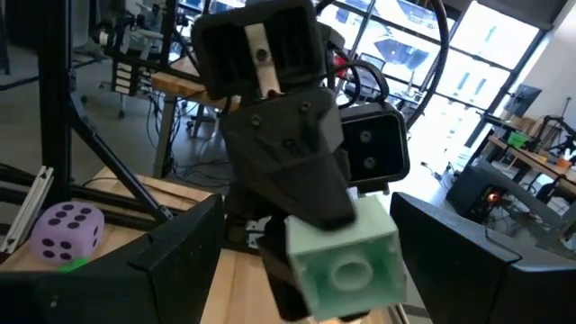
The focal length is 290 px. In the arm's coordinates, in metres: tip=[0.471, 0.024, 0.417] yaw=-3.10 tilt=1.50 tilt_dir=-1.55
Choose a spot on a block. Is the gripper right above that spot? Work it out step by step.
Block: at (347, 256)
Spot straight below the gripper: (314, 210)
Gap right in the picture ≈ 0.006 m
Gap up in the picture ≈ -0.027 m
Picture right, in the arm's axes = (cos(yaw), sin(yaw)) = (cos(-3.10), sin(-3.10)) = (-0.999, -0.042)
Picture up, in the arm's axes = (-sin(yaw), cos(yaw)) = (0.042, -0.999)
Move = gap right × picture right + gap up × picture up = 0.006 × (-0.999, -0.042) + (-0.027) × (0.042, -0.999) = (-0.007, 0.027) m
Goal = tip + move = (0.471, 0.024) + (-0.007, 0.027) = (0.464, 0.051) m
Distance to move = √((-0.007)² + 0.027²) = 0.028 m
Lined up (within 0.02 m)? 0.028 ≥ 0.02, so no
